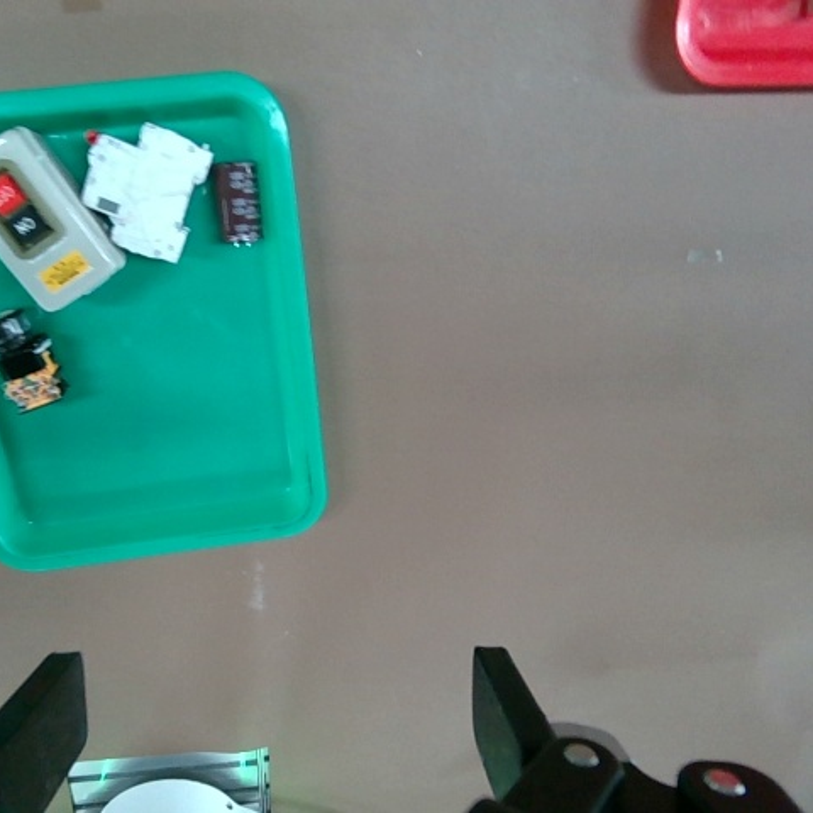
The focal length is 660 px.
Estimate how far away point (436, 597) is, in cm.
59.9
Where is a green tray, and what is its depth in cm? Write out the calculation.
Pixel: (180, 444)
Endpoints: (62, 89), (119, 558)
Span in pixels = sqrt((119 - 62)^2 + (558 - 89)^2) = 472 px
Physical span: about 33.1 cm
Distance from the camera = focal length * physical span / span in pixels = 660 * 33.1 / 472 = 46.3 cm
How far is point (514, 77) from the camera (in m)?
0.439
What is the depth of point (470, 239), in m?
0.477
